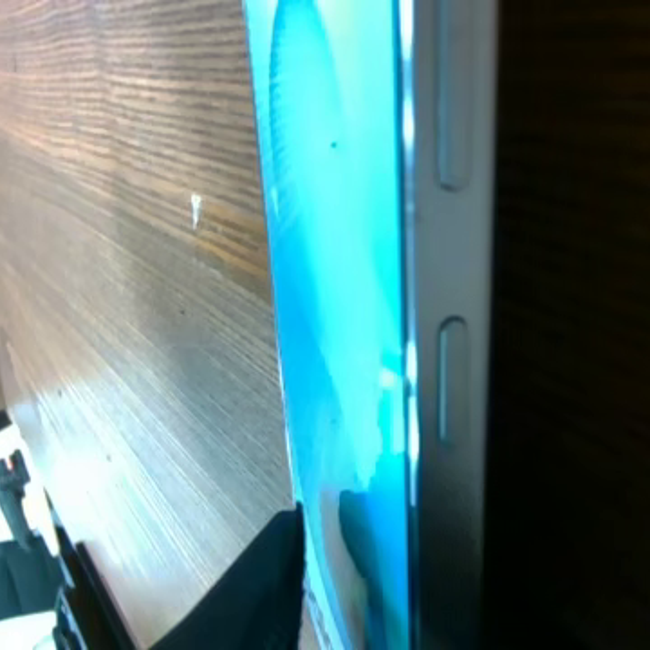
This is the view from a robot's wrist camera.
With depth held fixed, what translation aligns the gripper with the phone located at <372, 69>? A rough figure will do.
Left 0 mm; up 70 mm
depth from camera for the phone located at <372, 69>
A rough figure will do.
Roughly 57 mm
